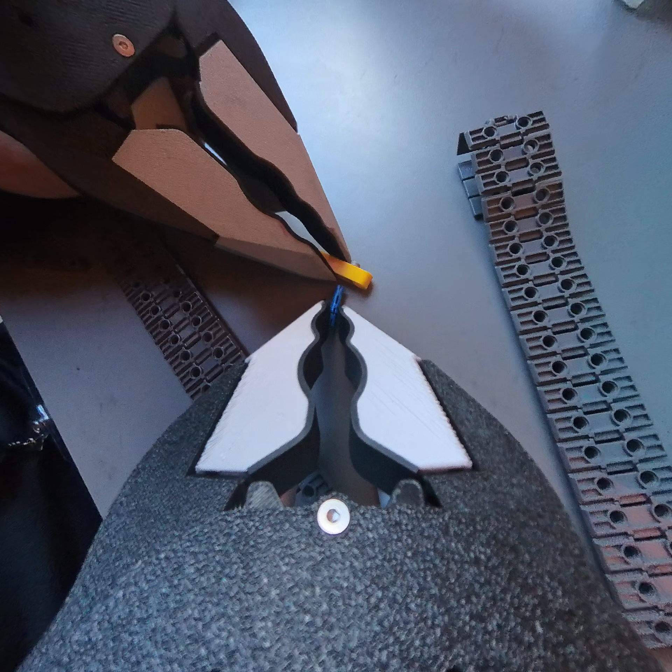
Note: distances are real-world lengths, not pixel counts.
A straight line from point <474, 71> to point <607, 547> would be 25.8 cm long.
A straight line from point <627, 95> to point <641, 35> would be 4.3 cm long.
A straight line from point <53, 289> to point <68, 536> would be 16.0 cm long.
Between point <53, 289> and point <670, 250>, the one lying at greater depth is point <53, 289>.
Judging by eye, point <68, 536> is 17.6 cm from the camera.
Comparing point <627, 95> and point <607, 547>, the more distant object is point <627, 95>.
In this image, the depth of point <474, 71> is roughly 17.6 cm.
